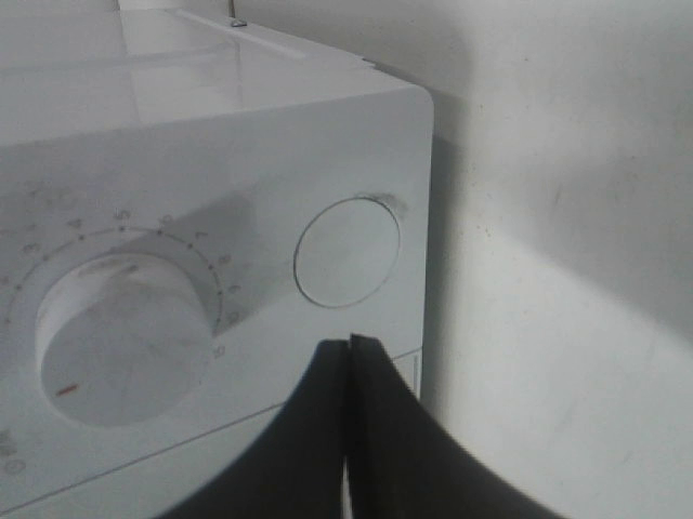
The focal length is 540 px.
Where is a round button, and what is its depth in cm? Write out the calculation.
Position in the image: (348, 251)
Endpoints: (303, 295), (390, 209)
Size in pixels = √((390 − 303)² + (295 − 209)²) = 122 px
Physical size ≈ 3.6 cm
Distance from the camera = focal length × physical size / size in pixels = 540 × 3.6 / 122 = 15.9 cm
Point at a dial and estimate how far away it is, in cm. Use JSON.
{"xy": [118, 335], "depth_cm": 11.8}
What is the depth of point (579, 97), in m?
0.131
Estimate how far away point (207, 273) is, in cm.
13.9
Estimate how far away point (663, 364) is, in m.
0.127
